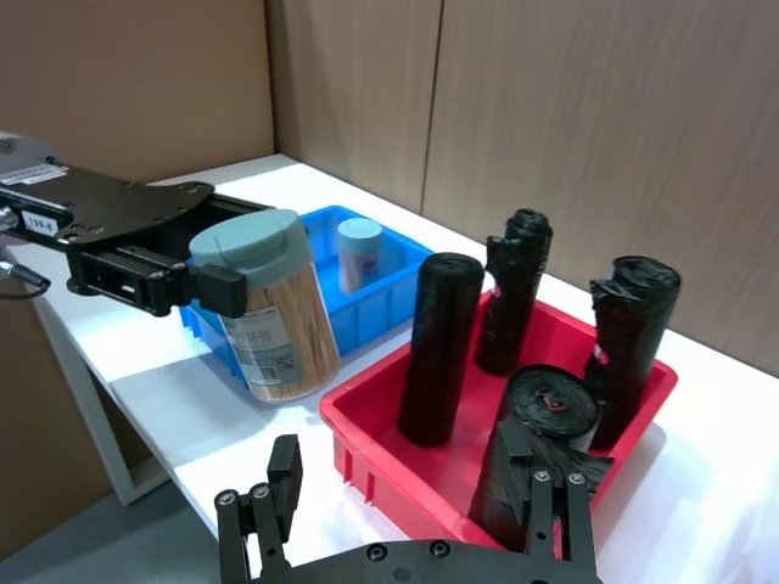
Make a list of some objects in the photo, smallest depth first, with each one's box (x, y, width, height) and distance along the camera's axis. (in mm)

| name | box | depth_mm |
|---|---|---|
| small jar with lid | [190, 210, 150, 191] | 211 |
| black wrapped cylinder | [469, 365, 141, 186] | 218 |
| red plastic bin | [320, 302, 358, 246] | 282 |
| black wrapped cylinder | [398, 253, 85, 194] | 312 |
| black wrapped cylinder | [585, 255, 97, 194] | 329 |
| black wrapped cylinder | [476, 209, 77, 167] | 399 |
| blue plastic bin | [179, 206, 253, 174] | 470 |
| small jar with lid | [337, 218, 45, 76] | 514 |

